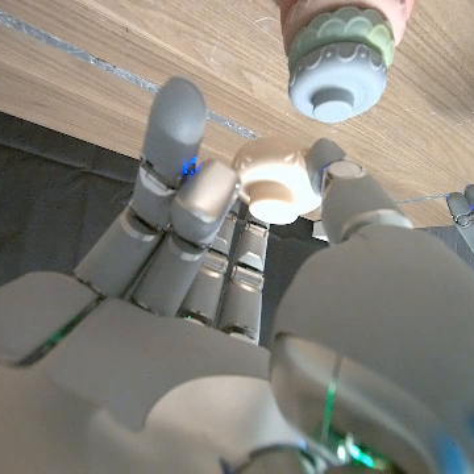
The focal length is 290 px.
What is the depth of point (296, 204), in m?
0.138
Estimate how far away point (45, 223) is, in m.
0.518
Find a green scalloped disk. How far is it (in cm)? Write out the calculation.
Location: (356, 25)
Endpoints: (294, 40), (391, 34)
Size in pixels = √((391 - 294)² + (40 - 34)²) = 97 px
Actual size ≈ 5.5 cm
Depth = focal length × actual size / size in pixels = 290 × 5.5 / 97 = 16.4 cm
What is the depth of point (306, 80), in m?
0.182
